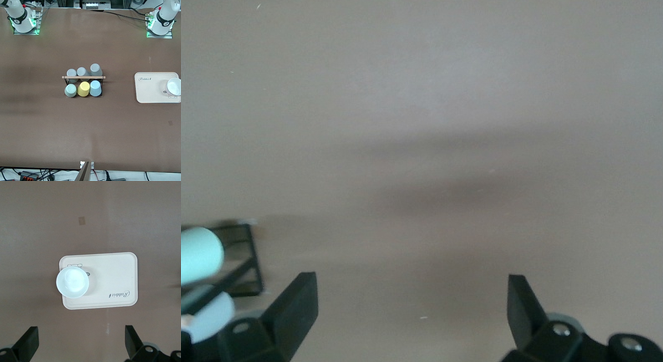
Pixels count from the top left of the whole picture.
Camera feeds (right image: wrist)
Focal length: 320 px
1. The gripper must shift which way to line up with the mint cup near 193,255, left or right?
left
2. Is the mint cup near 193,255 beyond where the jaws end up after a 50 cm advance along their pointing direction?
No
